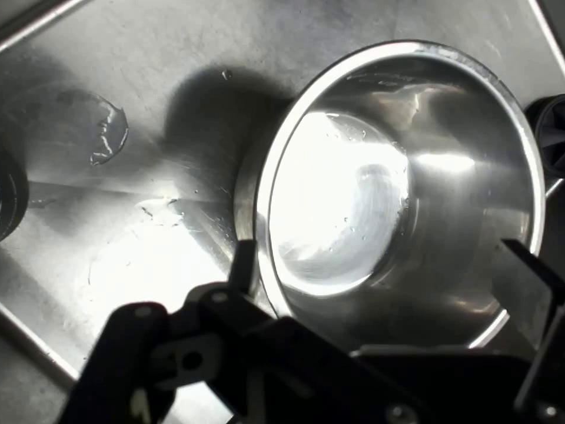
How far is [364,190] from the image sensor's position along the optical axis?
0.356 meters

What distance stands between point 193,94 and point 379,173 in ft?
0.523

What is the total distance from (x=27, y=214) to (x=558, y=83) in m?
0.492

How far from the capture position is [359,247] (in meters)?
0.360

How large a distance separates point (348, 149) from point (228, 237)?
12.0 cm

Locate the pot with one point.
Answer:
[458, 200]

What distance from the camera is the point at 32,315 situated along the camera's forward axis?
11.95 inches

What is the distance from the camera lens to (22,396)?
0.292m

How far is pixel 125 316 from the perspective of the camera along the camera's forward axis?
10.7 centimetres

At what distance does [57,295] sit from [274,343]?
0.882ft

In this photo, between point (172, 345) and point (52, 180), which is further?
point (52, 180)

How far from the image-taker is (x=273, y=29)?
339 mm

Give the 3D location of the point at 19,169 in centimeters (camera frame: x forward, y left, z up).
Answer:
(28.7, 17.1, 2.8)

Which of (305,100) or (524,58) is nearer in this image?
(305,100)

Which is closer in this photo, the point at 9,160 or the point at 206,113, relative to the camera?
the point at 9,160

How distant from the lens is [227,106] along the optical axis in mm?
334

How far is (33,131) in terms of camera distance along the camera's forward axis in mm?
293

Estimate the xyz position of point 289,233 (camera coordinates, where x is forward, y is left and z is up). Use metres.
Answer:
(0.345, -0.006, -0.017)
